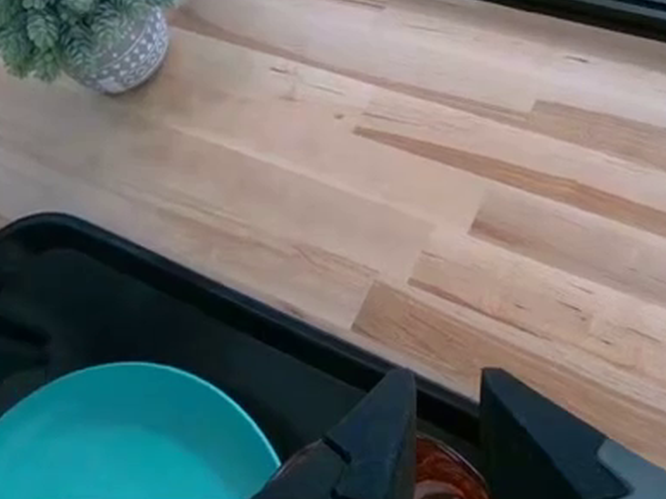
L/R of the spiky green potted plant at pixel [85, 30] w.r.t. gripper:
left
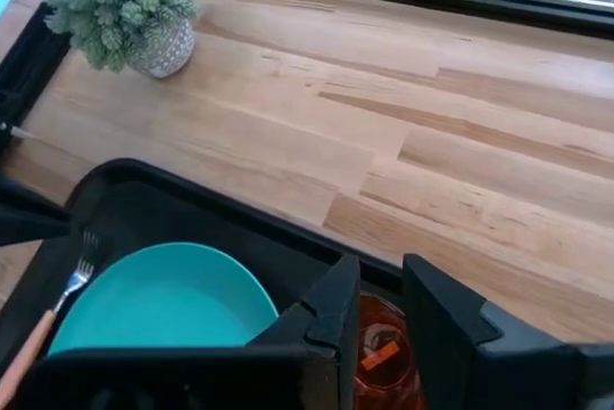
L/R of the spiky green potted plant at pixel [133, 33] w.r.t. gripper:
left
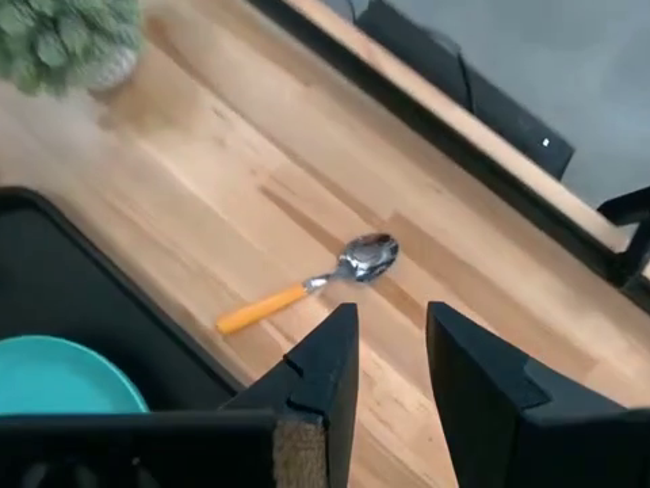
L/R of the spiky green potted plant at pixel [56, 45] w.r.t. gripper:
left
